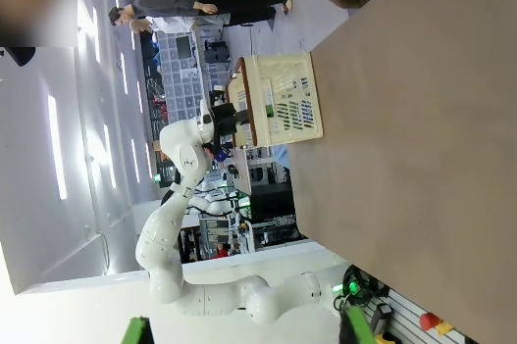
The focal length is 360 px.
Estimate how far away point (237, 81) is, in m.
1.104
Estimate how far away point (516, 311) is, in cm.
32.5
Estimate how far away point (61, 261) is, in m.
2.923
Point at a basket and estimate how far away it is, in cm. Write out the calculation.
Location: (273, 87)
Opposite edges: (266, 55), (280, 144)
Size in the image = √((280 - 266)² + (144 - 55)²) = 90 px
Physical size ≈ 24.6 cm
Depth = focal length × physical size / size in the image = 360 × 24.6 / 90 = 98.4 cm
